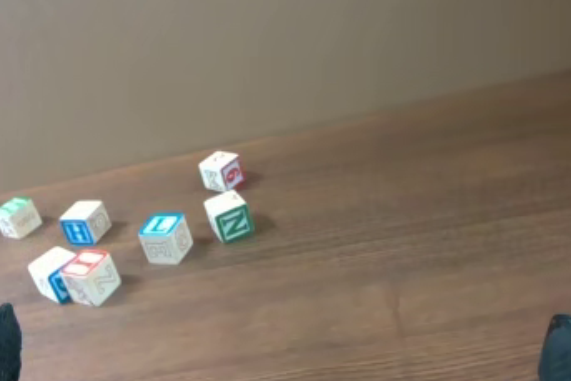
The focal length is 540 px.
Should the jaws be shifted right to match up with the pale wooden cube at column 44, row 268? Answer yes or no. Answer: no
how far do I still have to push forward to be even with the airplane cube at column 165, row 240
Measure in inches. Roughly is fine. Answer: 11 in or so.
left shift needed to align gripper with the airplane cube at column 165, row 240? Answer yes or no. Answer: yes
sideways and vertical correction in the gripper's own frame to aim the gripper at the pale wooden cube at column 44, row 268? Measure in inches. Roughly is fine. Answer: Move the gripper 7 in to the left and 8 in down.
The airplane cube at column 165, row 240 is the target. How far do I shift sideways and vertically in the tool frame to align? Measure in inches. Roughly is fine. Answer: In the gripper frame, pointing the fingers straight at the airplane cube at column 165, row 240 calls for a shift of 4 in to the left and 7 in down.
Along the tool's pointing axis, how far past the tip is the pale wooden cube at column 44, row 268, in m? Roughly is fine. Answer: Still 0.27 m.
